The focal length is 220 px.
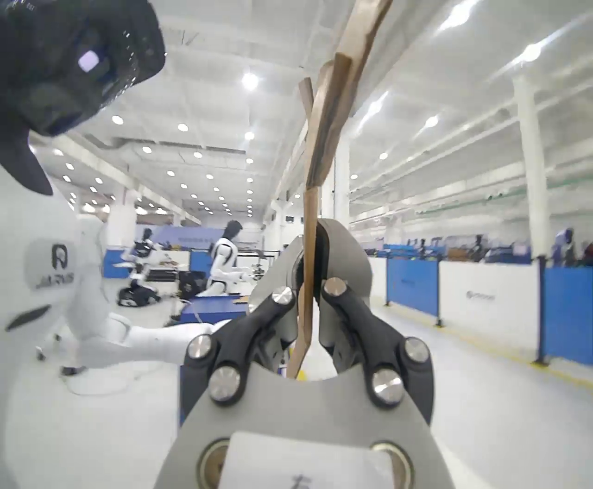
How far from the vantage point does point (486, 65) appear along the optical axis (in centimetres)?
346.0

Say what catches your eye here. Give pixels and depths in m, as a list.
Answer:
- cardboard (323, 139): 0.086 m

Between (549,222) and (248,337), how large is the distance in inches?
158.25

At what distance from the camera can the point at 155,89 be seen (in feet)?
13.860

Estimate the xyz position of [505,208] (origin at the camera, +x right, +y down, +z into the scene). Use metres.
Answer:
(3.906, -0.418, 4.147)

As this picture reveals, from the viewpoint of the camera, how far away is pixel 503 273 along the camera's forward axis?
2707mm

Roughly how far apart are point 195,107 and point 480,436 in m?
6.409

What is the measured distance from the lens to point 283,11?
3100 millimetres

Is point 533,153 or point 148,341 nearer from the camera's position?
point 148,341

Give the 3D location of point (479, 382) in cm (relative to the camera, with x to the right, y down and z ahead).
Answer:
(169.8, 147.0, 199.9)

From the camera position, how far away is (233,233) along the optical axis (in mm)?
2596

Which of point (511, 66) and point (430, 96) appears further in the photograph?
point (430, 96)

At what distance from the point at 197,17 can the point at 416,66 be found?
354.9 cm

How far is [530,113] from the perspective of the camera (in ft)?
9.549

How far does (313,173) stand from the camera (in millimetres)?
92

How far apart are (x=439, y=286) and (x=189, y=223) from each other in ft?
22.879

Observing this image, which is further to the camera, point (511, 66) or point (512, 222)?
point (512, 222)

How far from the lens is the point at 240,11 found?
118.13 inches
